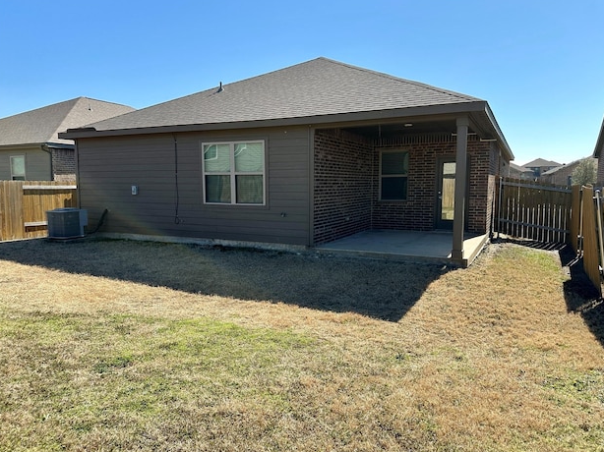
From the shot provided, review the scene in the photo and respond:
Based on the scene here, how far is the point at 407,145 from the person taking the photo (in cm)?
1092

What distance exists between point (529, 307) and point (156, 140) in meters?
8.48

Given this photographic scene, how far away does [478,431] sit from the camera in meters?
2.46

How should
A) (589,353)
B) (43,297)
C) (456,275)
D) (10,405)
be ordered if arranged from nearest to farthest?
(10,405) → (589,353) → (43,297) → (456,275)

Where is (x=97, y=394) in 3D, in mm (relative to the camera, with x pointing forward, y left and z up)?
(2865, 1425, -1177)

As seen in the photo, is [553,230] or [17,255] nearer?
[17,255]

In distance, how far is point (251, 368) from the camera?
3.29 metres

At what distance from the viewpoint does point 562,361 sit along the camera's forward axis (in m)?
3.54

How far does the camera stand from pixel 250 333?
4104 millimetres

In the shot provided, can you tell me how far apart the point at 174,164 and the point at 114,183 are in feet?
7.00

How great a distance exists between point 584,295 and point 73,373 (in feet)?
20.1

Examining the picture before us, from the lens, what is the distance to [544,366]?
136 inches

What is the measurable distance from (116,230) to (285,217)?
5.13 meters

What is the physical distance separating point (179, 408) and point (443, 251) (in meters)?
6.19

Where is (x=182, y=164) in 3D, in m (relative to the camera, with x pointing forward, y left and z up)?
(9.57, 2.79, 1.44)

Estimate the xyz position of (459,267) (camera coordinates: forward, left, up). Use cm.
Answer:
(691, -267, -71)

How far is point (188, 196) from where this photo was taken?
9.59m

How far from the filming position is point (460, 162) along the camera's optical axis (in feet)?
21.9

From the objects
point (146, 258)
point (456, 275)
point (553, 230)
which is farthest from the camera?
point (553, 230)

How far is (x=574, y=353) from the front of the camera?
12.1 feet

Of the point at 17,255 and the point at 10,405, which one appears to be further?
the point at 17,255

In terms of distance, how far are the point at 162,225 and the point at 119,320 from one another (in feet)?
19.4
